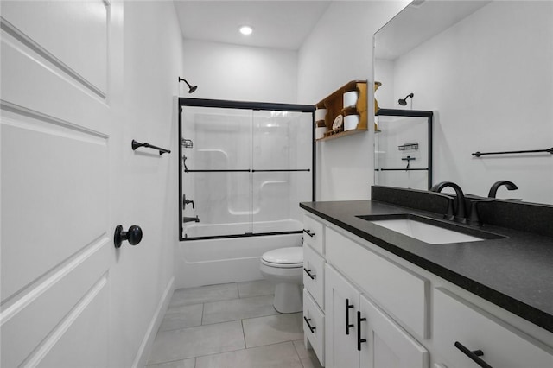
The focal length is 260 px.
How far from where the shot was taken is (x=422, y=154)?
1441 mm

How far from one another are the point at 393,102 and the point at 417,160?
1.34 ft

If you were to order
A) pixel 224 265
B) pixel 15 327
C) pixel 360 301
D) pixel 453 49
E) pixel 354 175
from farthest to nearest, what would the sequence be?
pixel 224 265, pixel 354 175, pixel 453 49, pixel 360 301, pixel 15 327

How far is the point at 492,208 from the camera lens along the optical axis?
1011 mm

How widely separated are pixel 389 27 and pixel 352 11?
0.58m

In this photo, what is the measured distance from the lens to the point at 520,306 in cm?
43

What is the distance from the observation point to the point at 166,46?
2.08 metres

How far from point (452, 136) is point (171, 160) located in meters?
2.16

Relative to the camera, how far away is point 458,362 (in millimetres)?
552

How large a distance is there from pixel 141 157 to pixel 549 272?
1.66 meters

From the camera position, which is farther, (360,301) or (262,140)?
(262,140)

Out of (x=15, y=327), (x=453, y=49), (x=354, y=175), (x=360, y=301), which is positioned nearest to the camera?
(x=15, y=327)

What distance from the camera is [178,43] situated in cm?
267

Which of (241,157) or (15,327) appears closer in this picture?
(15,327)

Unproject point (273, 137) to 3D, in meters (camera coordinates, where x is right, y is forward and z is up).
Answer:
(-0.03, 2.98, 0.53)

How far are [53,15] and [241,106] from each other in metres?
2.20

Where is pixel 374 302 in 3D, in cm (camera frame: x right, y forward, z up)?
(33, 87, -40)

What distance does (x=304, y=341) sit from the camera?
1670 mm

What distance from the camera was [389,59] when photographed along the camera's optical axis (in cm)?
164

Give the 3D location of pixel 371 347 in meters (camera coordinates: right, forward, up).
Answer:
(0.32, 0.87, -0.55)

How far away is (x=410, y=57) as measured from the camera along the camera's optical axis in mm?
1493

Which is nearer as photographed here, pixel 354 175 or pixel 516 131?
pixel 516 131

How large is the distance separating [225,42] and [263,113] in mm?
1079
